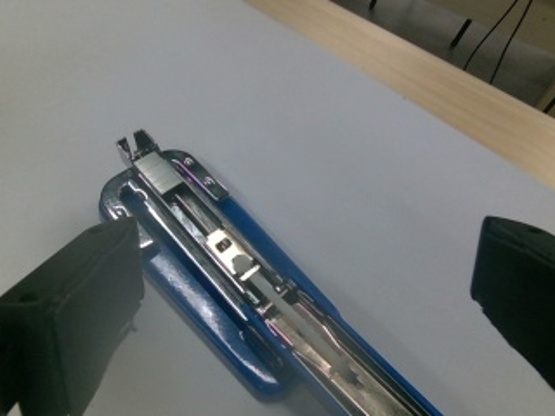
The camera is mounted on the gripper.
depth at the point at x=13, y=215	19.1 centimetres.
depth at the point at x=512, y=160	26.8 centimetres.
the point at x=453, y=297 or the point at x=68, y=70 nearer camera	The point at x=453, y=297.
